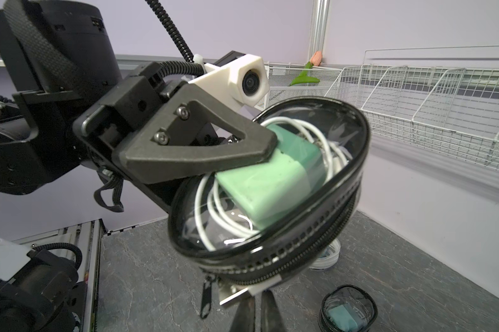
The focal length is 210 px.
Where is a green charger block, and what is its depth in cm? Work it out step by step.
Pixel: (267, 188)
Endpoints: (238, 206), (309, 142)
Size in the image = √((309 − 238)² + (206 − 142)²) = 96 px
True size ≈ 4.4 cm
Depth = focal length × true size ÷ size in the image = 210 × 4.4 ÷ 96 = 9.6 cm
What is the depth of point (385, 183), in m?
0.621
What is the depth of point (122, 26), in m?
0.472
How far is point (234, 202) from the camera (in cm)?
9.7
